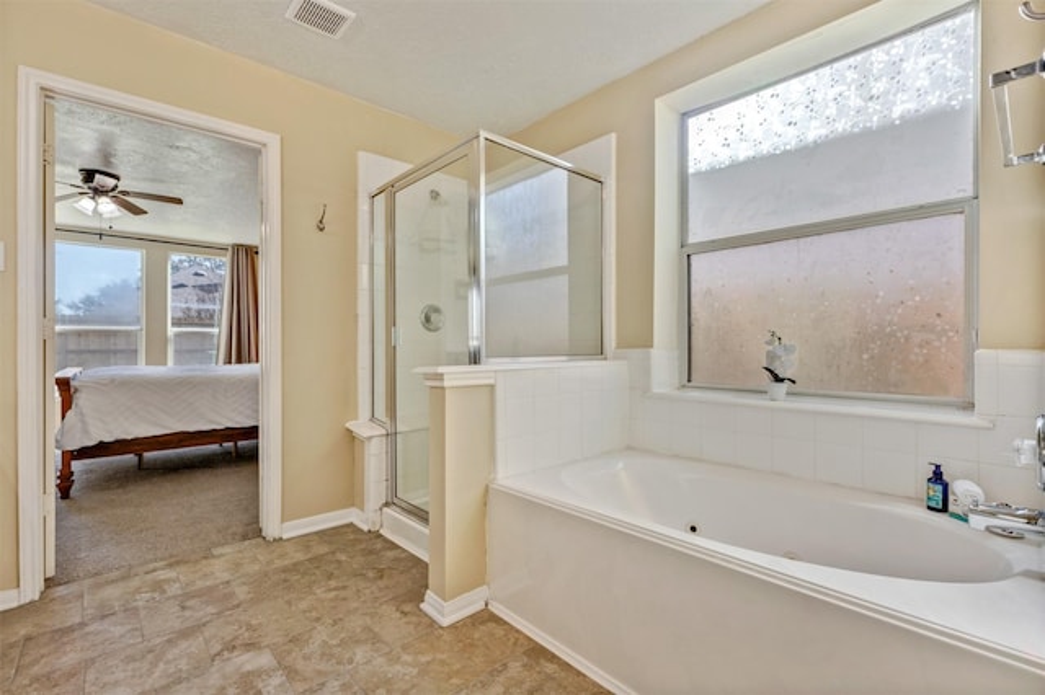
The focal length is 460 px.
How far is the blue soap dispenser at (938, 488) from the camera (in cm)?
152.1
